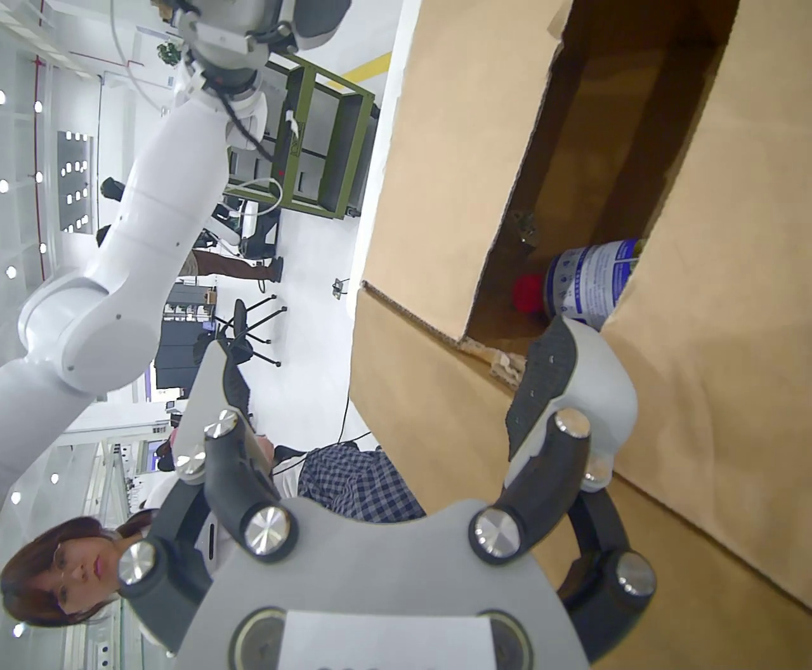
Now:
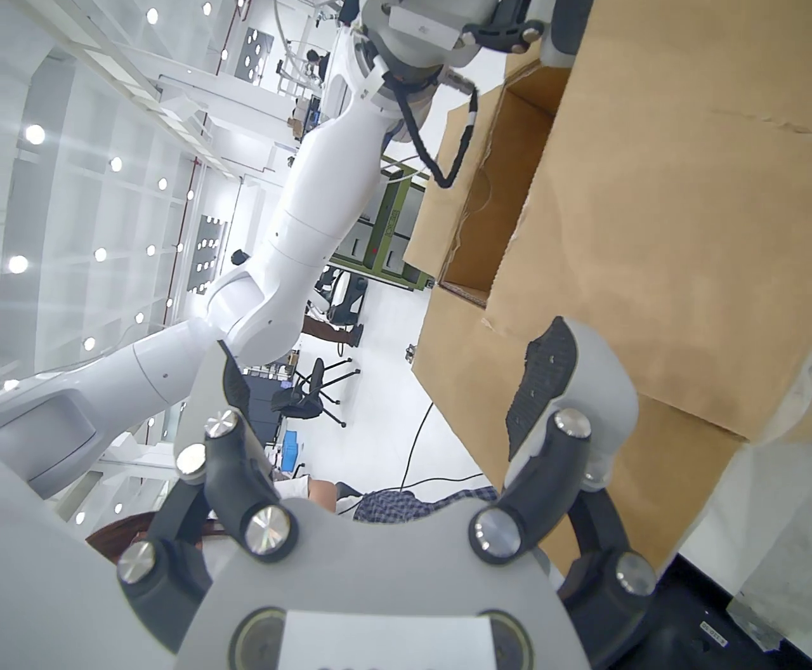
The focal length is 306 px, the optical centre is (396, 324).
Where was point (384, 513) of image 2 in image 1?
[328, 473]
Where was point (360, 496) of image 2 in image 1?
[303, 455]
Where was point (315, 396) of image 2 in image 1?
[242, 340]
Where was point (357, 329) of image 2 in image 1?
[276, 263]
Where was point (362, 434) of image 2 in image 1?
[299, 373]
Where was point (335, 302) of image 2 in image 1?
[245, 233]
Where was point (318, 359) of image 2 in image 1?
[238, 300]
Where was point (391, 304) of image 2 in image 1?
[311, 234]
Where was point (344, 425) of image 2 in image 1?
[278, 364]
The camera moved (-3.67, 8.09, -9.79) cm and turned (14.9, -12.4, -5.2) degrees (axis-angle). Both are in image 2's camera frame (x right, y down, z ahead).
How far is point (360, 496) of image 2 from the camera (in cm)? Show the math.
Match in image 1: (303, 455)
Lens distortion: small
With the camera's turn undone = (303, 455) rotated by (-14.9, 12.4, 5.2) degrees = (347, 546)
Disparity in y = 546 - 496 = 50 px
Pixels from centre = 546 - 324 = 222 px
Depth = (focal length * move down - pixels from centre * move ahead) / disparity = (306 * 8.09 - 222 * (-9.79)) / 50 = (2475.54 - (-2173.38)) / 50 = 4648.92 / 50 = 93.0 cm
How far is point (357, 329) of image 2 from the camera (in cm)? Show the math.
Match in image 1: (276, 263)
Lens distortion: small
With the camera's turn undone = (276, 263) rotated by (-14.9, 12.4, 5.2) degrees = (351, 338)
Disparity in y = 338 - 329 = 9 px, too small to triangulate
Depth by eye ≈ 340.8 cm
